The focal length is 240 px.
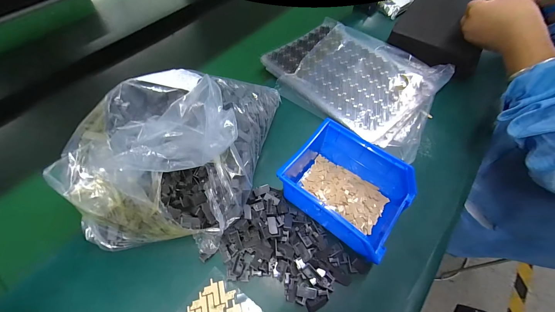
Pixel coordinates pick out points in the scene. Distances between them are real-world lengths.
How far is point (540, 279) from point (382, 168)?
3.863ft

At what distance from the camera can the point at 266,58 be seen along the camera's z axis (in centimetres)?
45.1

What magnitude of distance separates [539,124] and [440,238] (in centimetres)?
20.9

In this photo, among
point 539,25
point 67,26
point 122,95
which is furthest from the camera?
point 67,26

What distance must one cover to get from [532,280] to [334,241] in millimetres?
1232

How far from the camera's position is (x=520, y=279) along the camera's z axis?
0.992 m

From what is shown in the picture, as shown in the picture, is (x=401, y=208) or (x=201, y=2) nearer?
(x=401, y=208)

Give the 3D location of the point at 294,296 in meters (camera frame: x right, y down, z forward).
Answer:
(0.019, 0.152, 0.262)

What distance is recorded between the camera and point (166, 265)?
27.9 centimetres

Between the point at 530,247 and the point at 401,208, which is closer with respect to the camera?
the point at 401,208

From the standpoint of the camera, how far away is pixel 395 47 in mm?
472

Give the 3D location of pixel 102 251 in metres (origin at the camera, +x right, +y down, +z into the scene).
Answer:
(-0.200, 0.109, 0.276)

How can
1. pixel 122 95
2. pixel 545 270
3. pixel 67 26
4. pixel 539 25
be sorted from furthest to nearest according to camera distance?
pixel 545 270 > pixel 67 26 > pixel 539 25 > pixel 122 95

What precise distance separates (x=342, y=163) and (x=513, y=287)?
3.862ft

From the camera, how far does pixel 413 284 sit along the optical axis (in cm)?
26.9

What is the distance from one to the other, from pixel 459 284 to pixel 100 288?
1251 millimetres

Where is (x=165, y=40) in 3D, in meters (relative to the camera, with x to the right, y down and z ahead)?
(-0.258, -0.265, 0.555)

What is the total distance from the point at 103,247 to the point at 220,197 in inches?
5.67

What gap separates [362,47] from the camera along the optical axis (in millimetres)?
473

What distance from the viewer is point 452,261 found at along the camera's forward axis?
1007 millimetres

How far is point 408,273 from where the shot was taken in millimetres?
274

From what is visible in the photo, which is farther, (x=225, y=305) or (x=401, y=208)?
(x=401, y=208)

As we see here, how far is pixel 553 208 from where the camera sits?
374mm
